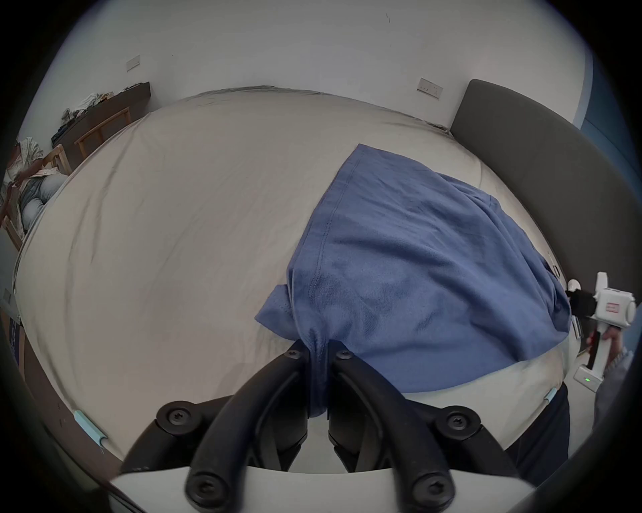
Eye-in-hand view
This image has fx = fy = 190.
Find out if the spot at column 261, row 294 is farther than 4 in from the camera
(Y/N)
Y
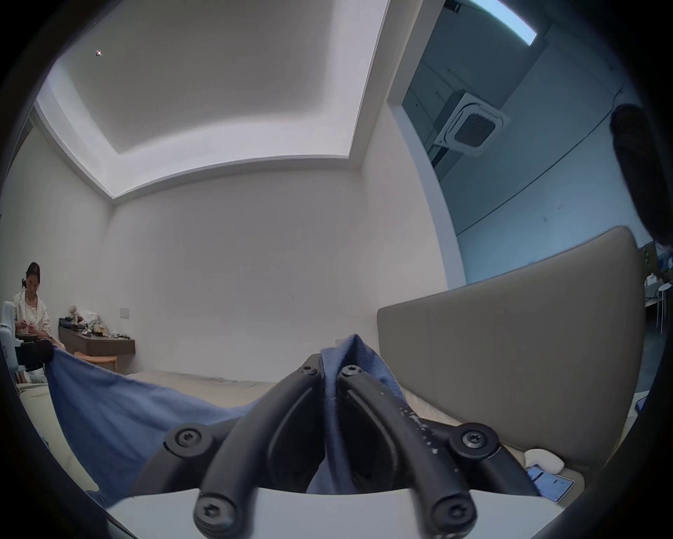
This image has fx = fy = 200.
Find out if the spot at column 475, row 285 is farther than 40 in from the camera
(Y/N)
N
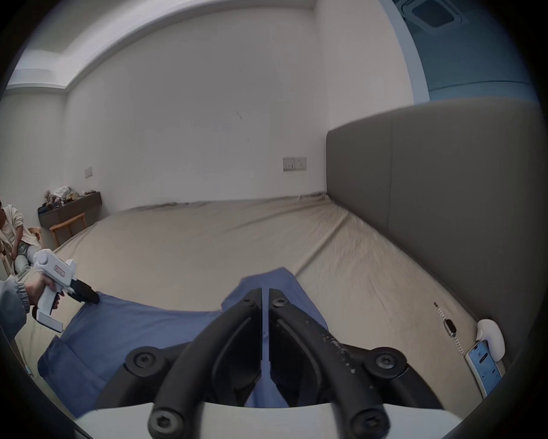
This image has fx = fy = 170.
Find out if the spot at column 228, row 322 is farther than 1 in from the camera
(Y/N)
Y
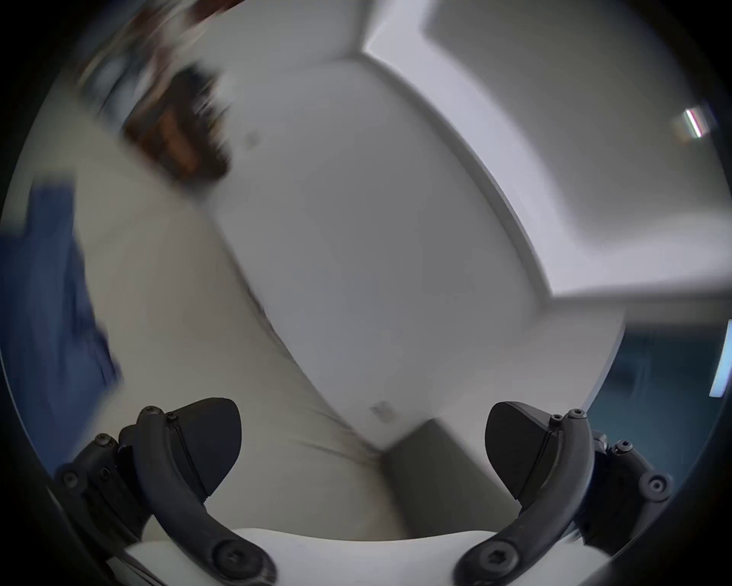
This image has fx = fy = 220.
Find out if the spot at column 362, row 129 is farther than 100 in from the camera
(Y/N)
N
